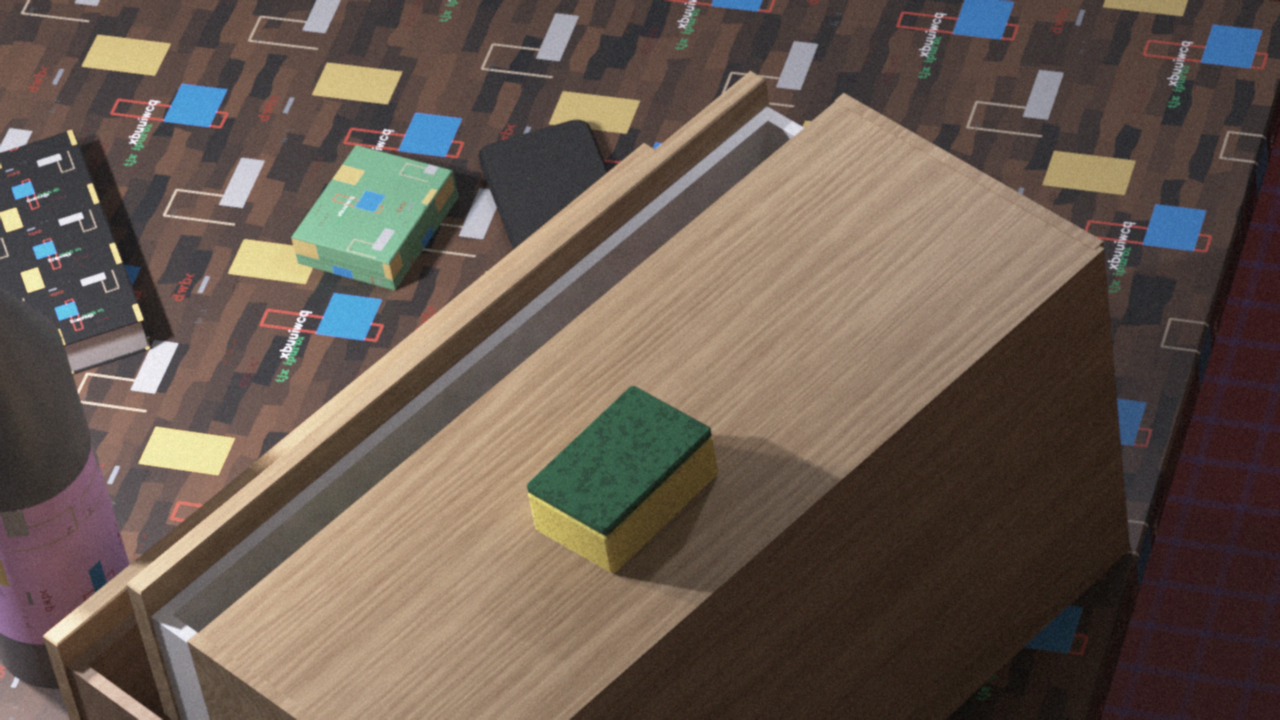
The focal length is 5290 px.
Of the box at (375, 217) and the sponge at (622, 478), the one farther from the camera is the box.
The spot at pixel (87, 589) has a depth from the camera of 3.01 m.
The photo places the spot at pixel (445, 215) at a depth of 3.28 m.
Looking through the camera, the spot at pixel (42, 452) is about 2.92 m away.
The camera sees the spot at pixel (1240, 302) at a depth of 4.33 m.
